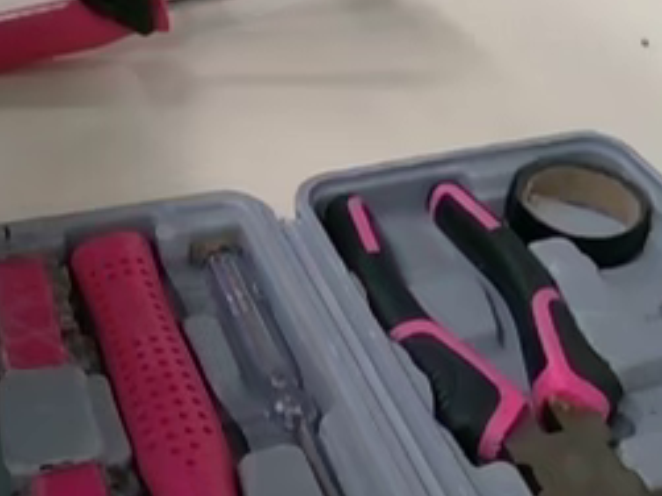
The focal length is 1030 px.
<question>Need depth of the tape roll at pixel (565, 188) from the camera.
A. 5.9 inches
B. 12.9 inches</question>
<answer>B. 12.9 inches</answer>
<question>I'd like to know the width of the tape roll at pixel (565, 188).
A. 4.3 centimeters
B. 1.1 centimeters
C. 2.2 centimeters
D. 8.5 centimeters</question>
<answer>A. 4.3 centimeters</answer>
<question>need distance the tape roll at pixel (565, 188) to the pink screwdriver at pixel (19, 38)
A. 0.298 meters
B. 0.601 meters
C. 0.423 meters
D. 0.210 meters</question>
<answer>D. 0.210 meters</answer>
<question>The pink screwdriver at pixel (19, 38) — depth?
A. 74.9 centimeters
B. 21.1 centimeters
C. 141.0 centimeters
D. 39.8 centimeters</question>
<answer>D. 39.8 centimeters</answer>
